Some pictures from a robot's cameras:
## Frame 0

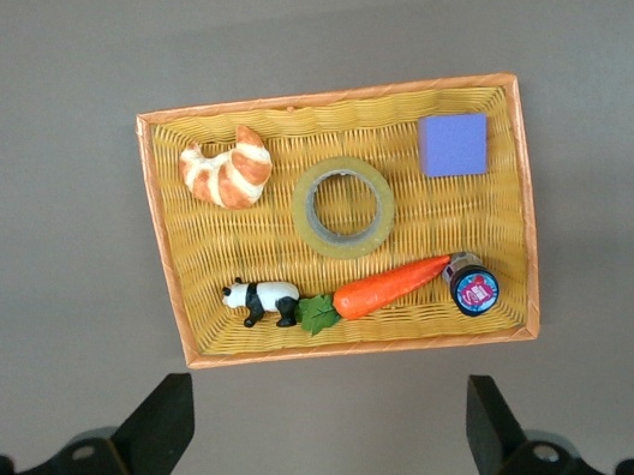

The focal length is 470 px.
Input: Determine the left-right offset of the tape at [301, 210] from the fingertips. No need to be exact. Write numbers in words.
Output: Five centimetres to the left.
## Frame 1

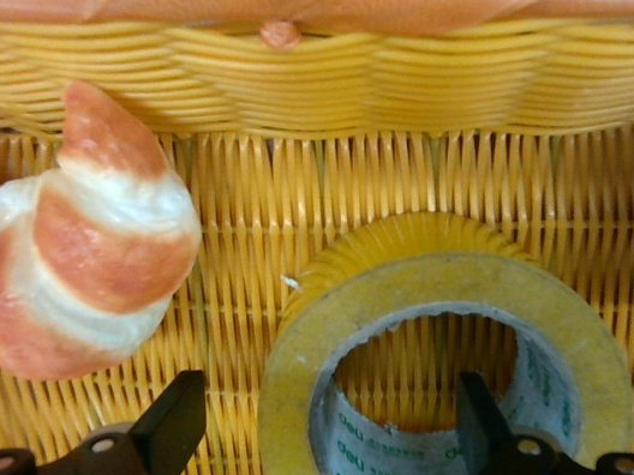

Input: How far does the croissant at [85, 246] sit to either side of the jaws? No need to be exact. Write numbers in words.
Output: Six centimetres to the left.
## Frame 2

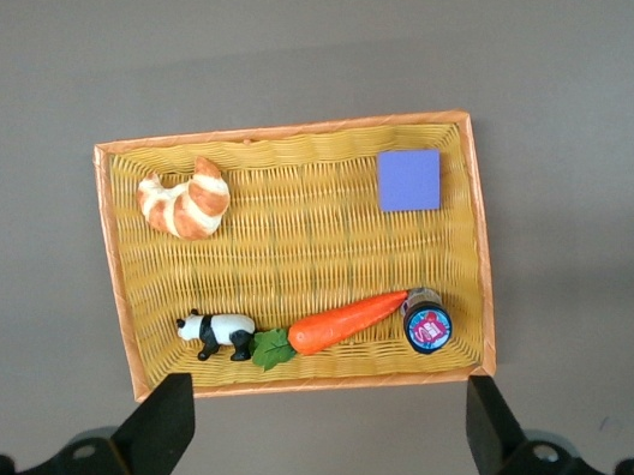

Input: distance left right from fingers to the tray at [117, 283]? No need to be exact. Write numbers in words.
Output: Twenty-five centimetres to the left.
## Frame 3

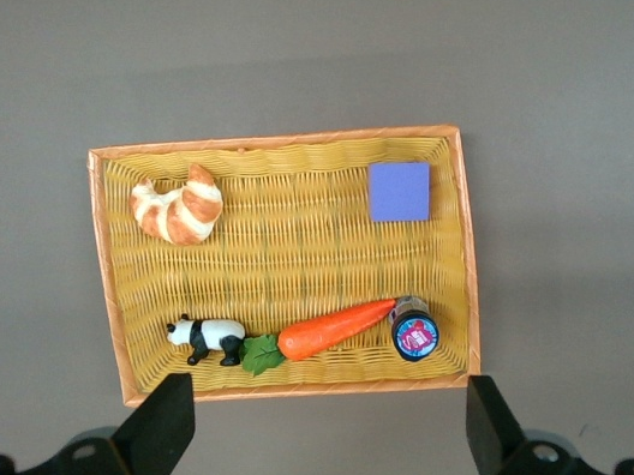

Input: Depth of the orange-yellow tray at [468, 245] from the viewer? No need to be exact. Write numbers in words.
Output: Forty-nine centimetres.
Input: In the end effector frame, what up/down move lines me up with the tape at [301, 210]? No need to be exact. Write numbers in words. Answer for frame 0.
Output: Five centimetres up.
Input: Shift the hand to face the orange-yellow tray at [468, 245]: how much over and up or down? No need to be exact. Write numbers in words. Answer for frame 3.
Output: Twelve centimetres to the right; one centimetre up.
